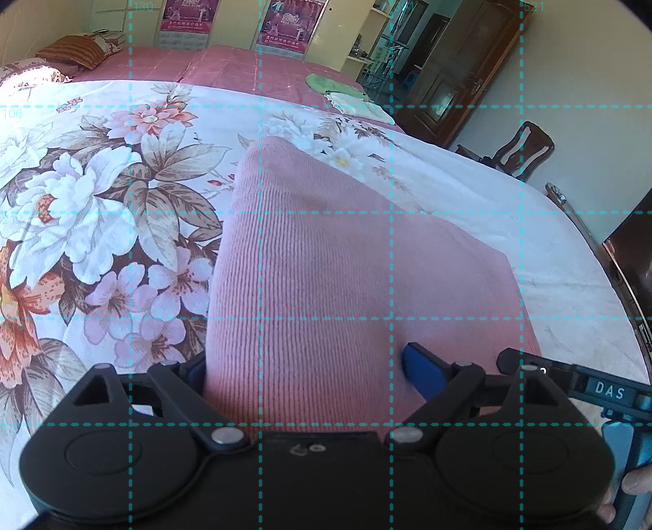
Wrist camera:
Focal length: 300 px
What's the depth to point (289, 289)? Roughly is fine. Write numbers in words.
One hundred twenty-two millimetres
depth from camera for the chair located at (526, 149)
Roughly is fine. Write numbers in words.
One thousand eight hundred thirty-eight millimetres
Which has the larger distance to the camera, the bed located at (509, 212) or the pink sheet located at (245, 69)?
The pink sheet
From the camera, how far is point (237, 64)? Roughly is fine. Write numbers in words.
One thousand one hundred twenty-two millimetres
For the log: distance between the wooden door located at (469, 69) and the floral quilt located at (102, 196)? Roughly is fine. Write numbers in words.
Three thousand one hundred eighty-two millimetres
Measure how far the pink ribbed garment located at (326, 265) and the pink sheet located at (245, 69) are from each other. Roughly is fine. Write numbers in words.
One thousand three hundred sixty-five millimetres
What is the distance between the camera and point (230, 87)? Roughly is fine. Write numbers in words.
Nine hundred one millimetres
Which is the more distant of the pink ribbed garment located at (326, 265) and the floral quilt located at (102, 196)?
The floral quilt
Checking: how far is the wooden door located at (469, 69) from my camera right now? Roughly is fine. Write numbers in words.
Two thousand one hundred forty-one millimetres
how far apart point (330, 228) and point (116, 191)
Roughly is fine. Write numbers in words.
One hundred fifty-eight millimetres
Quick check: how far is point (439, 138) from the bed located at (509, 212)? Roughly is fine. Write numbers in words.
Two thousand seven hundred five millimetres
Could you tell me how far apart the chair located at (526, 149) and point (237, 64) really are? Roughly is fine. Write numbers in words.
Two thousand one hundred forty-four millimetres
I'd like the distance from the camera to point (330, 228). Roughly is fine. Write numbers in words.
One hundred sixty millimetres
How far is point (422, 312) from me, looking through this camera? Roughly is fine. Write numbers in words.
One hundred sixty millimetres
